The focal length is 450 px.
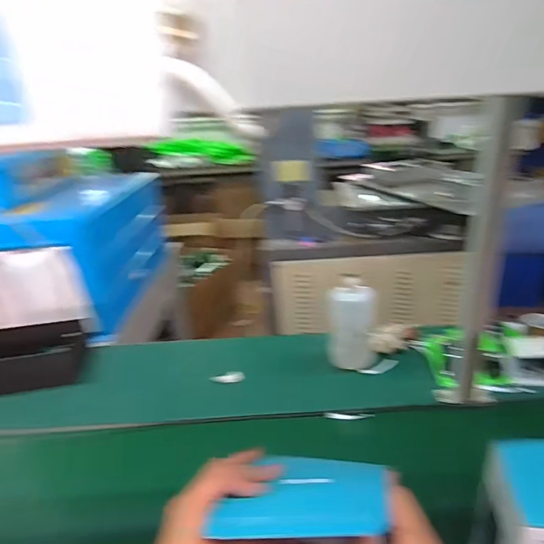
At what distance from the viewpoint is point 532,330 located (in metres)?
1.072

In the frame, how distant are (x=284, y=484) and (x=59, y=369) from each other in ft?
2.965

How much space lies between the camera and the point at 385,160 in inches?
101.60

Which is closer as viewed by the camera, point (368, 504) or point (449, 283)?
point (368, 504)

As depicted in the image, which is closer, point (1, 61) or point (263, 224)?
point (1, 61)

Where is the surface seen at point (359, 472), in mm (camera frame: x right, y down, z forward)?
(76, 175, 368)

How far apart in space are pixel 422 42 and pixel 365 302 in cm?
83.4

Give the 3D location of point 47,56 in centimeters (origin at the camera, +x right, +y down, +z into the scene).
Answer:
(-7.4, -7.0, 16.7)

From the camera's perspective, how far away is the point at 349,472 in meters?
0.372

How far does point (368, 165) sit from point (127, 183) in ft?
4.286

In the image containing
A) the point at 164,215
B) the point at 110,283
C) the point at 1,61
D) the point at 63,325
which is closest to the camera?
the point at 1,61

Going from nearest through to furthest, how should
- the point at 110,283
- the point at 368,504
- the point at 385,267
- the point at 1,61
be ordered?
1. the point at 1,61
2. the point at 368,504
3. the point at 110,283
4. the point at 385,267

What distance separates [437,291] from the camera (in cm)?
187.4

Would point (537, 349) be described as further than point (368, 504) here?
Yes

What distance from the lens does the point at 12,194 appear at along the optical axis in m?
1.868

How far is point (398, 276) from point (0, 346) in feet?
4.965

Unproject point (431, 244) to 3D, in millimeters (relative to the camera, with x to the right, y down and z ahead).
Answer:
(653, -104, 1808)

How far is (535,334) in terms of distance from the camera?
1060mm

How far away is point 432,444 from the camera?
3.445 feet

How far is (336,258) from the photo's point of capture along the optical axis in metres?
2.039

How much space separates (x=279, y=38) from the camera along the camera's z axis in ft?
0.629

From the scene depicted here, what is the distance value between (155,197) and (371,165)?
122.8 cm

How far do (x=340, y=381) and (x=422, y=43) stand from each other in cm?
88.2
